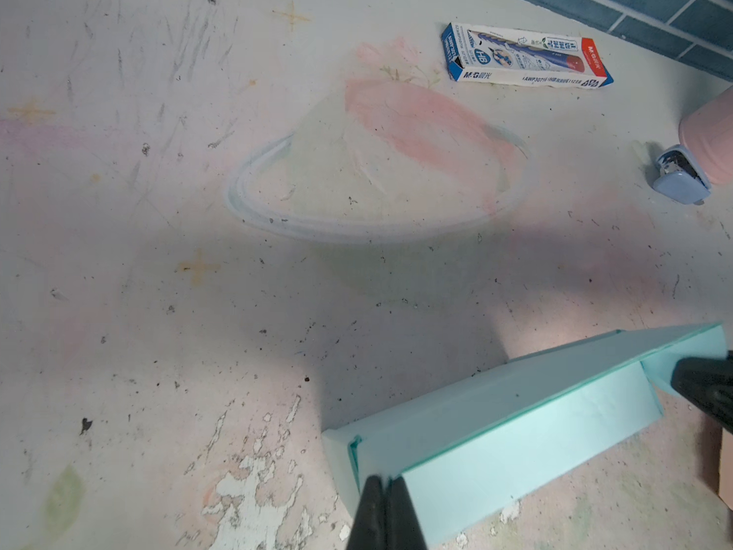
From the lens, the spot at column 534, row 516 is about 22.7 centimetres away.
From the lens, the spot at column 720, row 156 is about 36.5 centimetres away.
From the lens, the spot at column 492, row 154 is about 31.5 centimetres away.
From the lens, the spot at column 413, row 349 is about 24.2 centimetres away.
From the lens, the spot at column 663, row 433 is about 27.4 centimetres away.
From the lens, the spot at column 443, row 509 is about 11.5 centimetres away.
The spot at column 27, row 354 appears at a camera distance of 19.1 centimetres.
